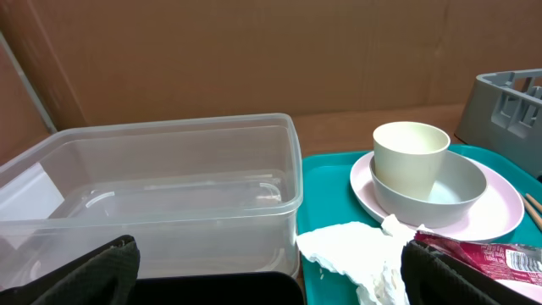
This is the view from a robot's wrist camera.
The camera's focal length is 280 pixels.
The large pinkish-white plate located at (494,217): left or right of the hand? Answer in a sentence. In this image, the large pinkish-white plate located at (494,217) sits on the gripper's right.
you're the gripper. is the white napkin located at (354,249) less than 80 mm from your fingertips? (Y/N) N
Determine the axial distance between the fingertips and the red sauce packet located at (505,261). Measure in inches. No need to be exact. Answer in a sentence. The approach-axis offset between the TCP and the red sauce packet located at (505,261) is 4 in.
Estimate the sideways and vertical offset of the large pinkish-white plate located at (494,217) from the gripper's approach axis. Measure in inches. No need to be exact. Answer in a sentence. In the tool frame, pointing the fingers straight at the large pinkish-white plate located at (494,217) calls for a shift of 10 in to the right and 5 in down.
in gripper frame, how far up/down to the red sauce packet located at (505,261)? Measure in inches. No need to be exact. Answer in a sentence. The gripper's vertical error to the red sauce packet located at (505,261), expressed in its own frame, is 5 in down.
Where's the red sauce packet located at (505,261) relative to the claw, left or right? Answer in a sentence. The side of the gripper that the red sauce packet located at (505,261) is on is the right.
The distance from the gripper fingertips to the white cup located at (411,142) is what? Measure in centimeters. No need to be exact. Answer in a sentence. The white cup located at (411,142) sits 27 cm from the gripper's fingertips.
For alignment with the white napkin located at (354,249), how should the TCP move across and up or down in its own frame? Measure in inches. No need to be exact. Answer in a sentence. To line the gripper up with the white napkin located at (354,249) in its own frame, it should move 3 in to the right and 5 in down.
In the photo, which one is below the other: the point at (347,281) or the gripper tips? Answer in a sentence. In the photo, the point at (347,281) is below the gripper tips.
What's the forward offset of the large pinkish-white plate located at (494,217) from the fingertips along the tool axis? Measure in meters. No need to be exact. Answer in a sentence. The axial distance from the jaws to the large pinkish-white plate located at (494,217) is 0.17 m.
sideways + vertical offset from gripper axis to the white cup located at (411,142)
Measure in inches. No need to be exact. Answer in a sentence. Aligning the claw with the white cup located at (411,142) in gripper coordinates takes 6 in to the right and 2 in down.
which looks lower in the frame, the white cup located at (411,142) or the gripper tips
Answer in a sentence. In the frame, the gripper tips appear lower than the white cup located at (411,142).
